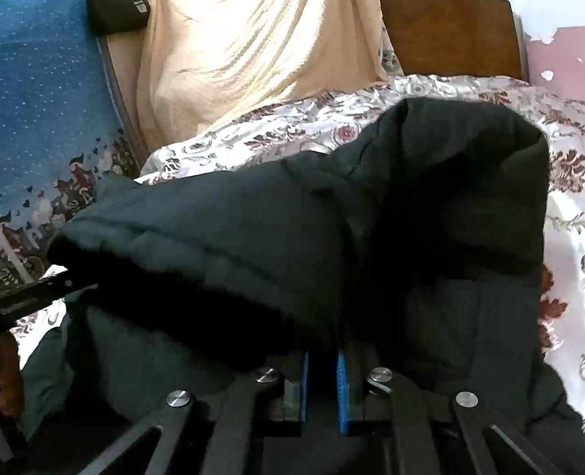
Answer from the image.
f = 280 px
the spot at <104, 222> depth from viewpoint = 4.5 inches.
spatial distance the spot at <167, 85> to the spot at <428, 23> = 49.6 inches.
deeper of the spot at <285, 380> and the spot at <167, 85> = The spot at <167, 85>.
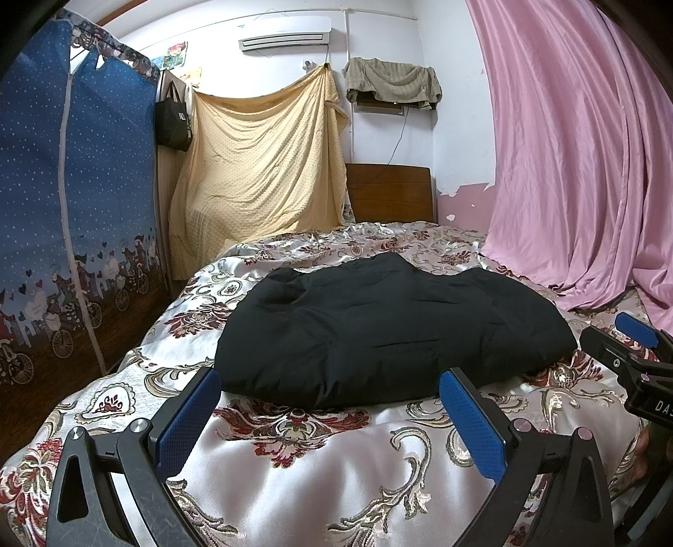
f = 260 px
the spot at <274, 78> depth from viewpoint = 67.7 inches.
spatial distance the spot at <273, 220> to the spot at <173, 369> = 50.7 inches.
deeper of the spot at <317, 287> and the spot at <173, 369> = The spot at <317, 287>.
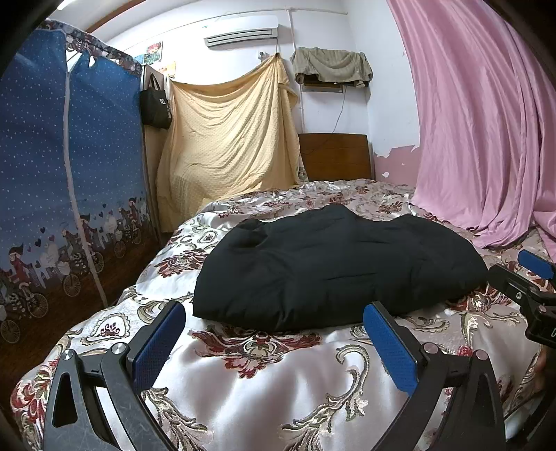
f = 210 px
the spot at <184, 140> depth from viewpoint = 60.0 inches.
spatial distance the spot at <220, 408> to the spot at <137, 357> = 3.6 inches.
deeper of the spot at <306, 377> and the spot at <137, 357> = The spot at <306, 377>.
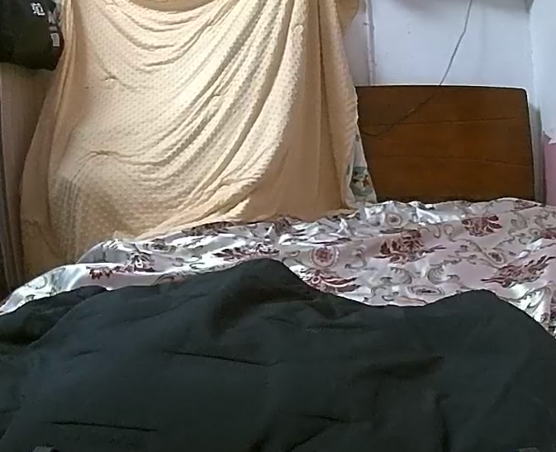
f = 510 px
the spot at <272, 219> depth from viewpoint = 64.2 inches.
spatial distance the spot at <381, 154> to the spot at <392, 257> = 39.3 inches.
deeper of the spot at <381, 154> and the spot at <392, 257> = The spot at <381, 154>.
